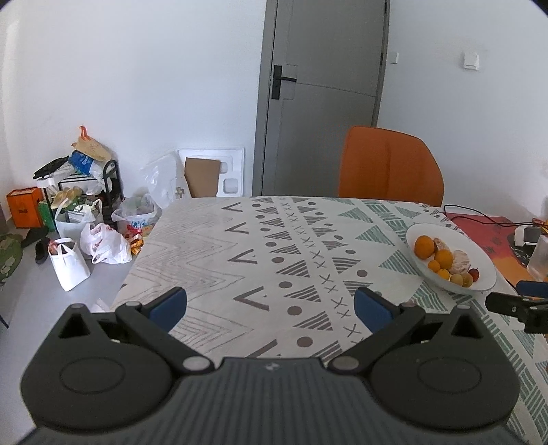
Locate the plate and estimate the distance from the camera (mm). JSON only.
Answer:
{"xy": [486, 267], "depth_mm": 361}

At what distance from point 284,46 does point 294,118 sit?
1.695 ft

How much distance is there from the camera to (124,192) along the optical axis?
1.692m

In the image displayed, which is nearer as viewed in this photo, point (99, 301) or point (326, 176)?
point (99, 301)

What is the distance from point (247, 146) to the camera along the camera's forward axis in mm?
1685

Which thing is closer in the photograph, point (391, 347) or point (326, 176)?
point (391, 347)

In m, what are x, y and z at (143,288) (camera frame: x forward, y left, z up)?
(0.313, 0.178, -0.081)

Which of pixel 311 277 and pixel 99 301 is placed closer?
pixel 311 277

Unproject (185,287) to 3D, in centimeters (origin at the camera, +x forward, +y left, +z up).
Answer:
(32.2, 11.7, -7.8)

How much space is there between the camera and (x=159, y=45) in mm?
1213

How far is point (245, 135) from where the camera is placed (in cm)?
164.3

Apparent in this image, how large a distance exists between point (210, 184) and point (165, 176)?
0.338 m

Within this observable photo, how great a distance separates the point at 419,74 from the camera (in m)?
1.135

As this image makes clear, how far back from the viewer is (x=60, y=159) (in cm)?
135.9

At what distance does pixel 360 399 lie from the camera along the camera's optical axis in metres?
0.045

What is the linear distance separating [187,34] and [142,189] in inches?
45.35

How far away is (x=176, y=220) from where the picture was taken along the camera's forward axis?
1.555 feet

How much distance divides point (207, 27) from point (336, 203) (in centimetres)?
148.9
